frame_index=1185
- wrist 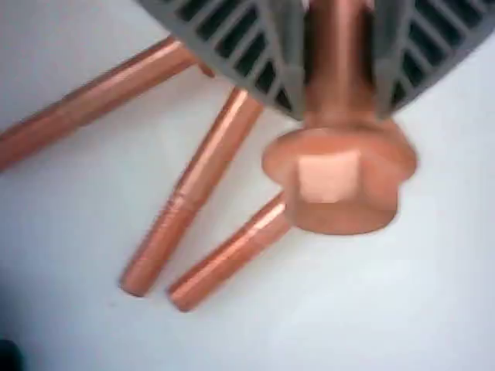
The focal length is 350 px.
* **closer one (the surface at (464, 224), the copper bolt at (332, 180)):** the copper bolt at (332, 180)
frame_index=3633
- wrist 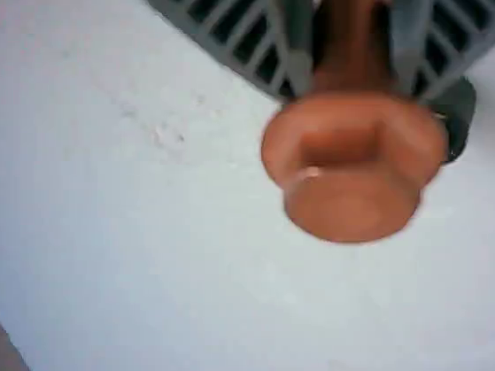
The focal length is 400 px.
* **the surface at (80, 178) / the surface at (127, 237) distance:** 4.5 centimetres
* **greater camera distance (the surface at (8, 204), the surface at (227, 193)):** the surface at (227, 193)
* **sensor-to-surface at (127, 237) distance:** 23.7 centimetres
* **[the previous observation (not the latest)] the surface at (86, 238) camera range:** 20.6 centimetres
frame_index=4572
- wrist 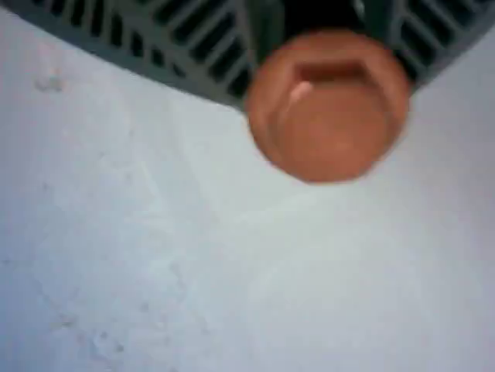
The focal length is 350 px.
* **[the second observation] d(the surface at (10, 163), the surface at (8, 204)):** 2.4 centimetres
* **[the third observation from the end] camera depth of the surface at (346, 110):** 8.1 centimetres
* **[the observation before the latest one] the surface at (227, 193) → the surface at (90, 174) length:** 8.5 centimetres
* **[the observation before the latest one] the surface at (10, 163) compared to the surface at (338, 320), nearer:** the surface at (10, 163)
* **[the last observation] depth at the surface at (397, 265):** 24.1 centimetres
